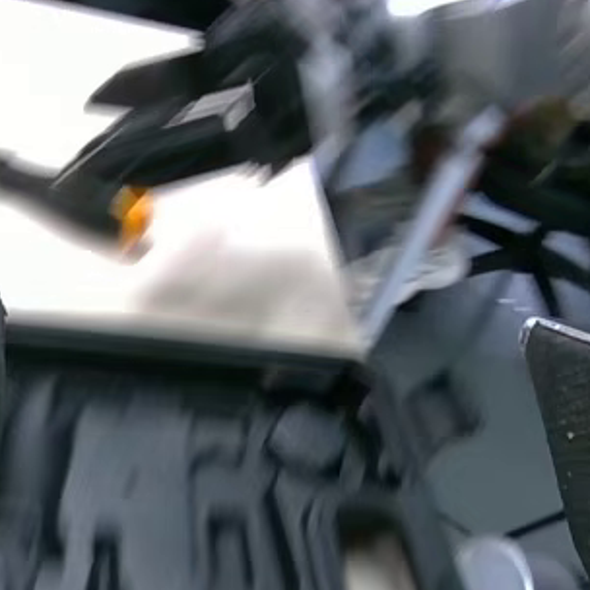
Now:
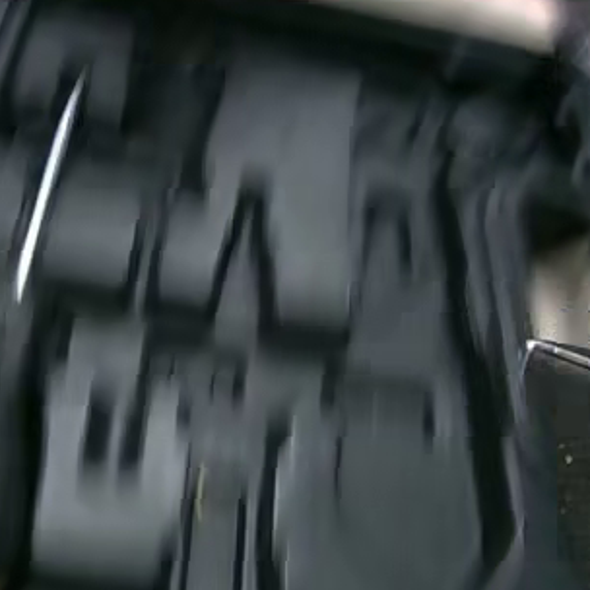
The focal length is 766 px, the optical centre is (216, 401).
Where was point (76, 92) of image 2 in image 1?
out of view
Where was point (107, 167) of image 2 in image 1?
out of view
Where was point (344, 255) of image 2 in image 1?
out of view
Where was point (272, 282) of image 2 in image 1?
out of view
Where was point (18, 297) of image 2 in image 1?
out of view
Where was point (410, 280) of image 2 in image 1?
out of view
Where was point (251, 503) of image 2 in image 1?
out of view
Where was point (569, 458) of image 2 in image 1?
on the gripper
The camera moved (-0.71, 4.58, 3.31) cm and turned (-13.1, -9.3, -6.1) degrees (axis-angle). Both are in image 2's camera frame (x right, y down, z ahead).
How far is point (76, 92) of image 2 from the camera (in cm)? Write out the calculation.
Match in image 1: out of view, so can't triangulate
Estimated depth ≈ 22.8 cm
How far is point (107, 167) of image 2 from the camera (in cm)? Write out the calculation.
Match in image 1: out of view, so can't triangulate
Estimated depth ≈ 21.1 cm
